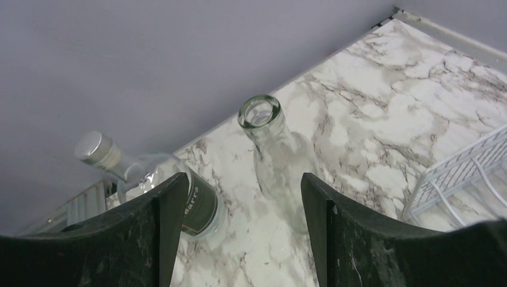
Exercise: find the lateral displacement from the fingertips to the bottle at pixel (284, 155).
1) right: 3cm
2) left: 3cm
1
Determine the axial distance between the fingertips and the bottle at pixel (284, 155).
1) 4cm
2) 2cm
1
